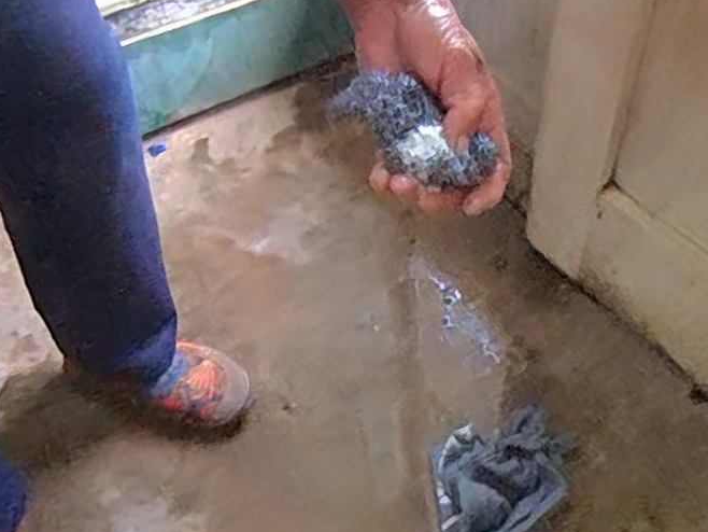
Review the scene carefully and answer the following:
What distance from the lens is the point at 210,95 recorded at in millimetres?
1046

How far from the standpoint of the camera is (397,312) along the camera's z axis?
0.839 metres

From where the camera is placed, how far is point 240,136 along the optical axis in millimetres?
1027

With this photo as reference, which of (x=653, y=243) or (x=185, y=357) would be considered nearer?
(x=653, y=243)

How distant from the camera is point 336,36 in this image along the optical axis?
1063mm

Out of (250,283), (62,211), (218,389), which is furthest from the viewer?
(250,283)

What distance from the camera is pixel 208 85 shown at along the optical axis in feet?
3.407

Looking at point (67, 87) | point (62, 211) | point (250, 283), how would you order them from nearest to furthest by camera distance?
point (67, 87) < point (62, 211) < point (250, 283)

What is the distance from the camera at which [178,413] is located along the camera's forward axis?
29.63 inches

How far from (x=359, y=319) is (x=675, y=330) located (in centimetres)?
35.8

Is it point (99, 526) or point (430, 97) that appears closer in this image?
point (430, 97)

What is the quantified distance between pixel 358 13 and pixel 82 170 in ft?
0.923

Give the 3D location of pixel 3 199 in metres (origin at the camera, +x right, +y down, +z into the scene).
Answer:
(-0.281, -0.055, 0.556)

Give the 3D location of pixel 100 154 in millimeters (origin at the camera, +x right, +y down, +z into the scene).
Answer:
(-195, -87, 526)

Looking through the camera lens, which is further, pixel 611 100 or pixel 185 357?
pixel 185 357

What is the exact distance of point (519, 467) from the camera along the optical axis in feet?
2.209

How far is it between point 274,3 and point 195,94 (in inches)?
7.38

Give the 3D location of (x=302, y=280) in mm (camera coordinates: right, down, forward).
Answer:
(-65, 17, 879)

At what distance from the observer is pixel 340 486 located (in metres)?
0.702

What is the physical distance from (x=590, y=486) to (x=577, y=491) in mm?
15

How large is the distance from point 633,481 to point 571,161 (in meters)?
0.328

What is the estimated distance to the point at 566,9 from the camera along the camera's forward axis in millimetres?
584

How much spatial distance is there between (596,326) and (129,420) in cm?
52.8
